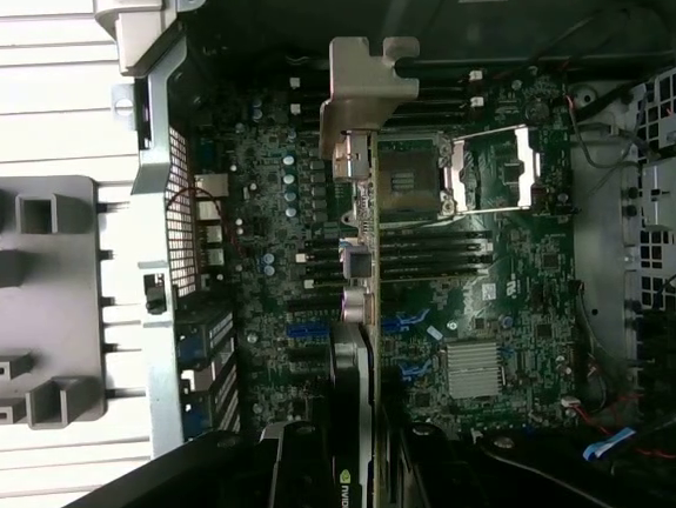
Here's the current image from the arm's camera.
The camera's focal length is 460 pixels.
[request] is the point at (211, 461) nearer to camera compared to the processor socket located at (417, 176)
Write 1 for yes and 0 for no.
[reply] 1
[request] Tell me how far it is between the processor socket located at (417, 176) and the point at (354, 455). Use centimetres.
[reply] 27.9
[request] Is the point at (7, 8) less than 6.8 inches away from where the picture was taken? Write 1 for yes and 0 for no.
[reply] 0
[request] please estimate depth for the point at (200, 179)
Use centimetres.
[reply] 34.4
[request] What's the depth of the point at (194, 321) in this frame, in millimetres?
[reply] 268
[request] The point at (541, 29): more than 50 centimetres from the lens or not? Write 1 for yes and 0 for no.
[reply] 0
